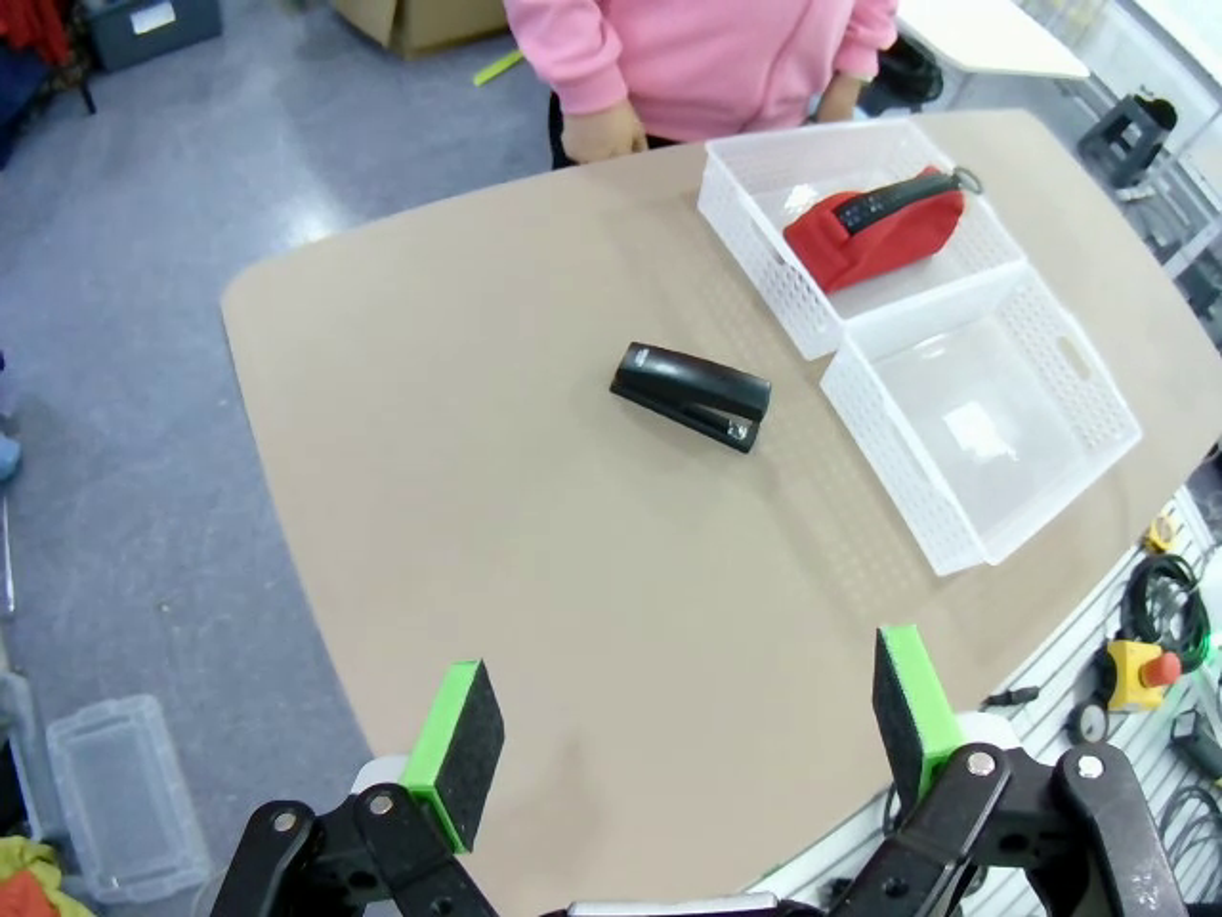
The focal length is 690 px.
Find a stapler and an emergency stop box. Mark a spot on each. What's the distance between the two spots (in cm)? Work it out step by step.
Stapler: at (692, 396), depth ≈ 50.0 cm
Emergency stop box: at (1140, 671), depth ≈ 60.7 cm
Difference across the image ≈ 61.7 cm
Depth difference = 60.7 - 50.0 = 10.7 cm
Total distance = √(difference across the image² + depth difference²) = √(61.7² + 10.7²) = 62.6 cm
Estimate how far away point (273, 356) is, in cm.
49.8
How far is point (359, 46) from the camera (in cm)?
201.9
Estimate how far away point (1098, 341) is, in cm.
69.4
